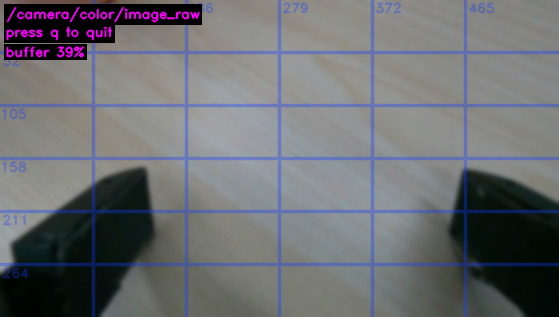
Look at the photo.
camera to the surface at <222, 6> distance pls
Roughly 147 mm.
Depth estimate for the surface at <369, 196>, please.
Roughly 105 mm.
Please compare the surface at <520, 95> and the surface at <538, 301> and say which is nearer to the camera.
The surface at <538, 301>.
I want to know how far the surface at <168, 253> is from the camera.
Roughly 97 mm.
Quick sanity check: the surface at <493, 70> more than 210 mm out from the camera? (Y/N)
N.
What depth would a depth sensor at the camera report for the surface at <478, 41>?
Roughly 137 mm.
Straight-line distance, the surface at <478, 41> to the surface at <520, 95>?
Roughly 31 mm.
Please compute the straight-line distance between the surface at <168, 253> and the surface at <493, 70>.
Roughly 146 mm.
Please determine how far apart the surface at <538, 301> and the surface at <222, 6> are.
Roughly 154 mm.
